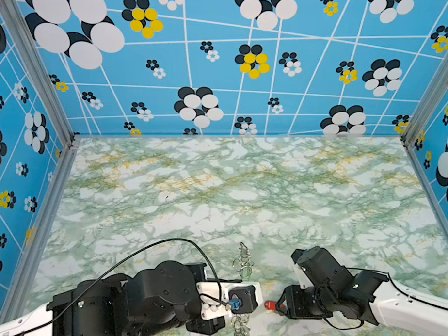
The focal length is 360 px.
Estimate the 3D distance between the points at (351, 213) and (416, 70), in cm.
46.8
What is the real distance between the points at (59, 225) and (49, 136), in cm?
32.0
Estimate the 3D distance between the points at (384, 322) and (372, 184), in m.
0.590
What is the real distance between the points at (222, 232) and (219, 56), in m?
0.501
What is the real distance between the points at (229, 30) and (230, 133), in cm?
38.1
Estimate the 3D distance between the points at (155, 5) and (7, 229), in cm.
69.7
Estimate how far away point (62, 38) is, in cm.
97.6
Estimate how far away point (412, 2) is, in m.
0.906
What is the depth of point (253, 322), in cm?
84.2
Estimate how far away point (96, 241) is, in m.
0.980
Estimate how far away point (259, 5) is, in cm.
92.0
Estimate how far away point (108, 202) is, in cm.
106.3
